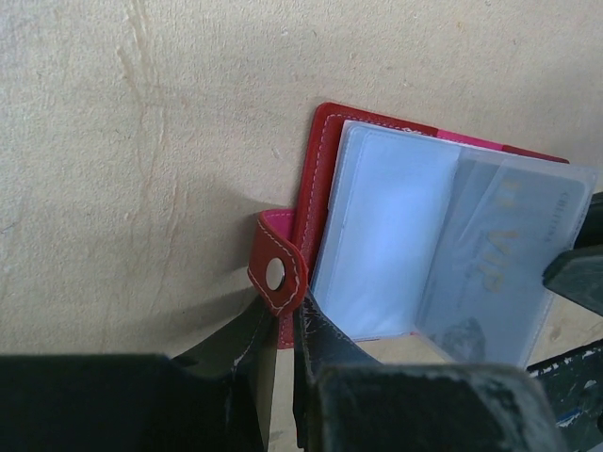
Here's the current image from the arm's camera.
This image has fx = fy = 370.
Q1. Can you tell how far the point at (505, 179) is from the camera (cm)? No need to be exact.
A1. 14

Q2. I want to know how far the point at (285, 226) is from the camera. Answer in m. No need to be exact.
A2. 0.14

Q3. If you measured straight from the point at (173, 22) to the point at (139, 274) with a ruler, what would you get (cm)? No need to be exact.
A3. 8

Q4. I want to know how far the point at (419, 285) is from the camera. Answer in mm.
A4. 174

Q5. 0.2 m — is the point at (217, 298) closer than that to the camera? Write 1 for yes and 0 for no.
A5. 1

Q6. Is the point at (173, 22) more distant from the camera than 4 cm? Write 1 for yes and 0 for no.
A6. 1

